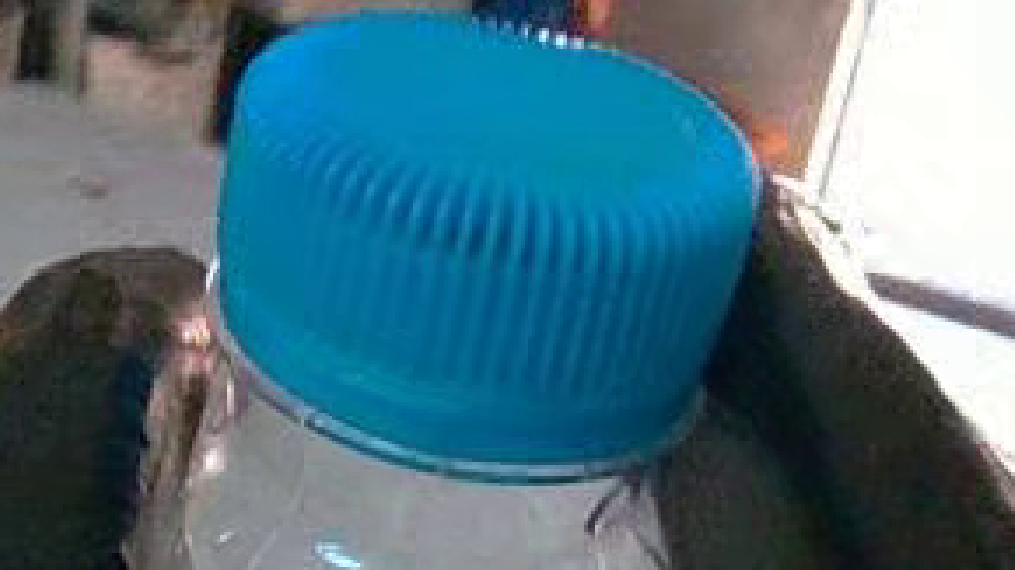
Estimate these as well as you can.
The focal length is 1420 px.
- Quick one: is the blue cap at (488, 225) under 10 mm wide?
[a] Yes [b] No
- [b] No
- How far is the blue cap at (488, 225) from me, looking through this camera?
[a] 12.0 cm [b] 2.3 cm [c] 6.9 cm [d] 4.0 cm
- [c] 6.9 cm
